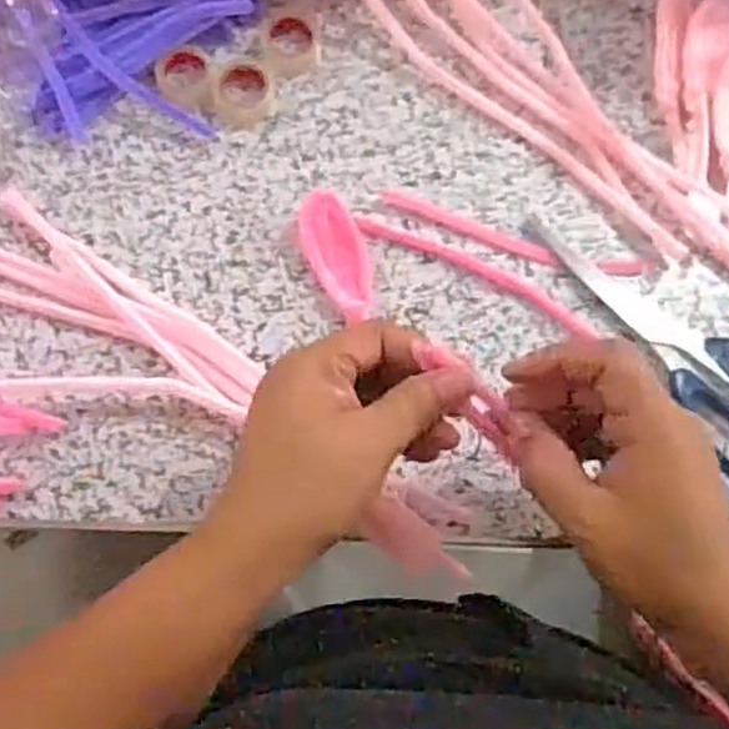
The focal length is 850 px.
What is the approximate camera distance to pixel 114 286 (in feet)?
1.475

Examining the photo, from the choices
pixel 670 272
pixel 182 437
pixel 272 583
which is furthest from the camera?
pixel 670 272

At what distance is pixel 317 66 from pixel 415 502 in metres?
0.259

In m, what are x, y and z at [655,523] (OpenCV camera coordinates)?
(0.108, 0.060, 0.336)

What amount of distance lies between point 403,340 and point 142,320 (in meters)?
0.159

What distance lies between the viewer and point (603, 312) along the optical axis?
18.51 inches

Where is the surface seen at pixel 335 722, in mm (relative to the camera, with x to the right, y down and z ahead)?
(-14, 152, 366)

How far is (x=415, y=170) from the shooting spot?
1.599ft

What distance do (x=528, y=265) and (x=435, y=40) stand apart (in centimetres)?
14.5

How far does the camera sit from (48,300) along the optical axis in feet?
1.463

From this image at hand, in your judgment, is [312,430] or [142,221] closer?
[312,430]

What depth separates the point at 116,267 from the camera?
1.490 ft

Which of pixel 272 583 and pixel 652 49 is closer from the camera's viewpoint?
pixel 272 583

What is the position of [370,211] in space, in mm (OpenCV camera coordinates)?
(1, -86, 477)

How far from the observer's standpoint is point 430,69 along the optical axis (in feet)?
1.650

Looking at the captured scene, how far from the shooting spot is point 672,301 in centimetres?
47.7

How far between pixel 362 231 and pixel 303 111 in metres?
0.084

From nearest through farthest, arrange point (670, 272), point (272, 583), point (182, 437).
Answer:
point (272, 583), point (182, 437), point (670, 272)

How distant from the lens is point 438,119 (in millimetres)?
497

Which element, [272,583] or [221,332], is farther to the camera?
[221,332]

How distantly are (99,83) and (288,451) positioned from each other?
0.265 m

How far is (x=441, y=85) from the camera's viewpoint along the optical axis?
0.503 meters

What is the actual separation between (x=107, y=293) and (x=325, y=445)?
177 millimetres
